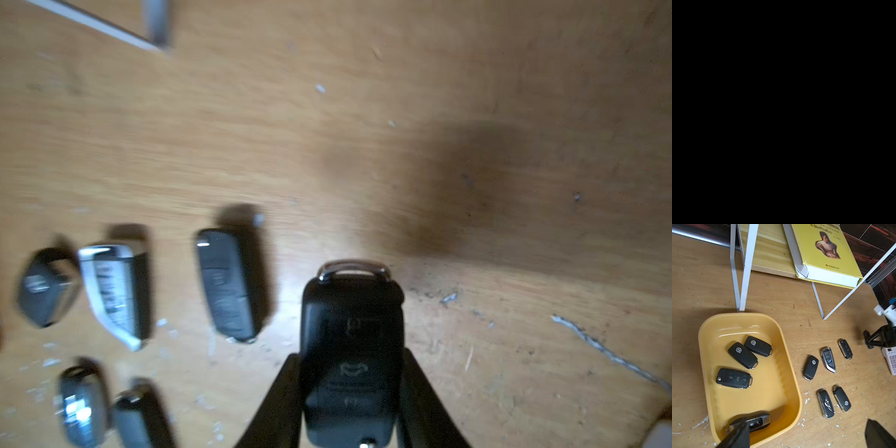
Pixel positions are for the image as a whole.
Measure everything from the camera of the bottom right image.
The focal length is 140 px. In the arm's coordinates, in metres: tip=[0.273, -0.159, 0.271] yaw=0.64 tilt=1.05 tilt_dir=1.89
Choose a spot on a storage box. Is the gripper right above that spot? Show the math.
Storage box: at (768, 380)
Where the gripper would land: (742, 429)
Error right in the image ~ 0.040 m
Error up in the image ~ 0.101 m
Image right, in the arm's axes = (cos(yaw), sin(yaw)) = (cos(0.64), sin(0.64)) = (0.802, 0.597)
Image up, in the arm's axes = (-sin(yaw), cos(yaw)) = (-0.597, 0.802)
Move = error right * image right + error up * image up = 0.040 * (0.802, 0.597) + 0.101 * (-0.597, 0.802) = (-0.028, 0.105) m
New position = tip + move = (0.273, -0.159) + (-0.028, 0.105) = (0.245, -0.054) m
Length of the move = sqrt((-0.028)**2 + 0.105**2) = 0.109 m
Lined up (within 0.02 m)? 0.109 >= 0.02, so no
